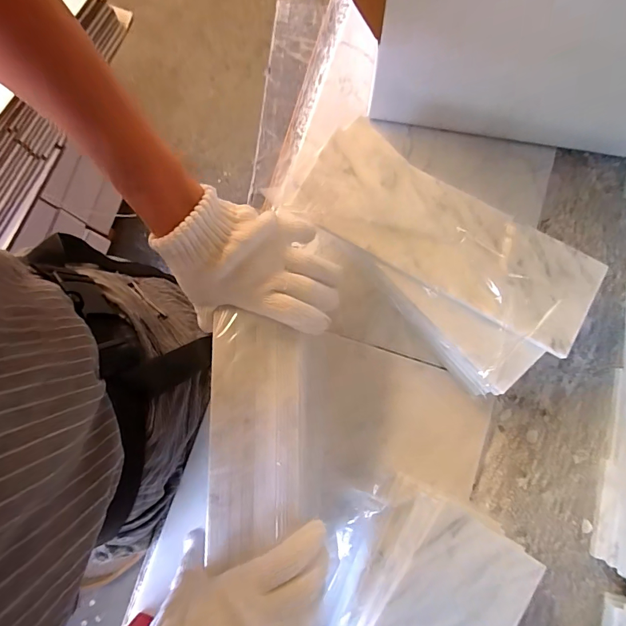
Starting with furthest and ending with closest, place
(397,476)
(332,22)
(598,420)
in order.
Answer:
(332,22) → (598,420) → (397,476)

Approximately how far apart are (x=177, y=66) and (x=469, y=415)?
157.5 centimetres

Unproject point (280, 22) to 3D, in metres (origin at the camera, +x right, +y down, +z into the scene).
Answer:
(-0.059, -0.526, 0.717)

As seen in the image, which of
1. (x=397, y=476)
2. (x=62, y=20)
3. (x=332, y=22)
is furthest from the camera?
(x=332, y=22)

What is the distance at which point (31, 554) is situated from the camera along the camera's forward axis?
7.30 inches

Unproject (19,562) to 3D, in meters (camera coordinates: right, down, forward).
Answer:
(-0.132, 0.112, 0.178)

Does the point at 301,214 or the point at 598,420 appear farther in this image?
the point at 598,420

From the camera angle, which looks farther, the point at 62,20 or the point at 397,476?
the point at 397,476

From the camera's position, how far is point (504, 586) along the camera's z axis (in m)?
0.342

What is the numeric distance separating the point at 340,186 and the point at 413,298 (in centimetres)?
13.4

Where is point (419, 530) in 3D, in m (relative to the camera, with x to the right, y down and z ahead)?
(0.096, 0.196, 0.356)

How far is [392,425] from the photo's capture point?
1.428 feet

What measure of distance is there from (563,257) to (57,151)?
87.8 cm

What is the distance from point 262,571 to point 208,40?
1756 mm

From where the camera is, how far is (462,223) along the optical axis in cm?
38.8

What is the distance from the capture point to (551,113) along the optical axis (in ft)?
1.406

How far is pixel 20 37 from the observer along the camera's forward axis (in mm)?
224

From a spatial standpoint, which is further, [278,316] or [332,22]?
[332,22]

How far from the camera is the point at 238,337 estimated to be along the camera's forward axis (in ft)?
1.177

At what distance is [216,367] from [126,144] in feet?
0.623

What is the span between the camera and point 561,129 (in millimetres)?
451

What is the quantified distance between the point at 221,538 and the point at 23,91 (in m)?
0.351

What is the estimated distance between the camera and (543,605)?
0.422 m
